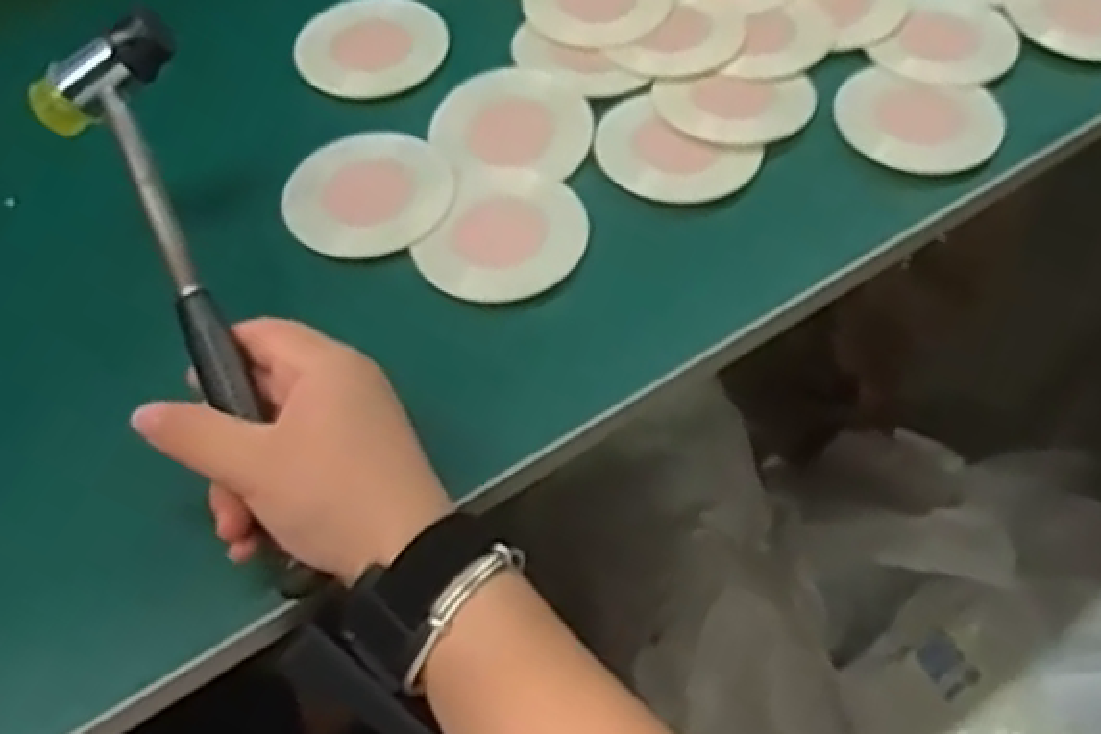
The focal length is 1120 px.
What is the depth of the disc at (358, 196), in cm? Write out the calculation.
Opposite edges: (281, 194), (455, 194)
Physical size ≈ 8.8 cm
Apparent size = 455 − 281 = 174 px
Depth = focal length × physical size ÷ apparent size = 1120 × 8.8 ÷ 174 = 56.6 cm
